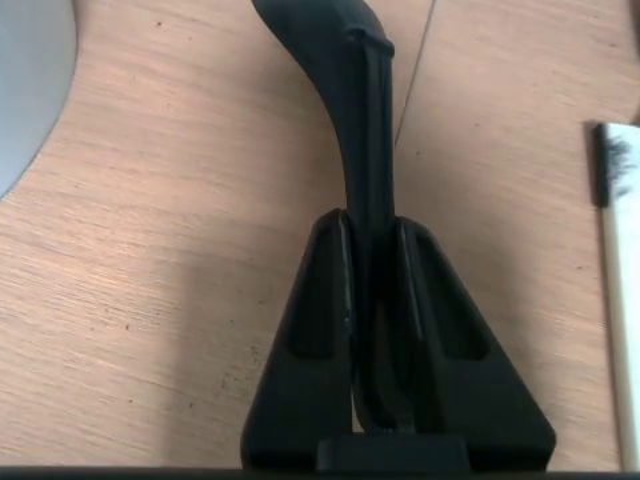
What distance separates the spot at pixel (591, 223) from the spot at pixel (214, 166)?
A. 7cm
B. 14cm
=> B
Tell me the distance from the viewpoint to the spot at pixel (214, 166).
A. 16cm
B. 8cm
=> A
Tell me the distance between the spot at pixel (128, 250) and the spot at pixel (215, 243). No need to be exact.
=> 3cm
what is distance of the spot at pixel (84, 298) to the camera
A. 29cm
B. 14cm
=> B
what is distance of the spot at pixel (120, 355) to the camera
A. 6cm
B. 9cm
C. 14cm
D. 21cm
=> C
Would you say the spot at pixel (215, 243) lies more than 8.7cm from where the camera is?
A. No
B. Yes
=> B
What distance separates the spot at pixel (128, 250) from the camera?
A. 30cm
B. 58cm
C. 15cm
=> C
